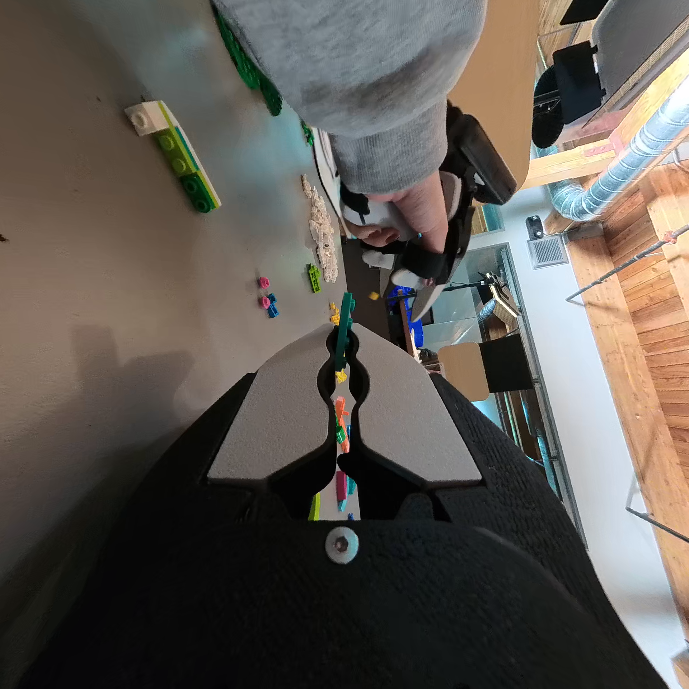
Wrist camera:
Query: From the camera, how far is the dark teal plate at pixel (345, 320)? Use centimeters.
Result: Roughly 11.7 cm from the viewpoint.
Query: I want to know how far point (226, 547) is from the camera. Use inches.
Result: That's 1.9 in.
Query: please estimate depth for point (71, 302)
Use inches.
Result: It's about 3.0 in away.
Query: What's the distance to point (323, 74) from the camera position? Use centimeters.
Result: It's 14.2 cm away.
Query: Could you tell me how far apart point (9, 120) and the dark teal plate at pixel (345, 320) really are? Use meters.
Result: I'd say 0.104 m.
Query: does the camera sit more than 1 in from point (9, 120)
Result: yes
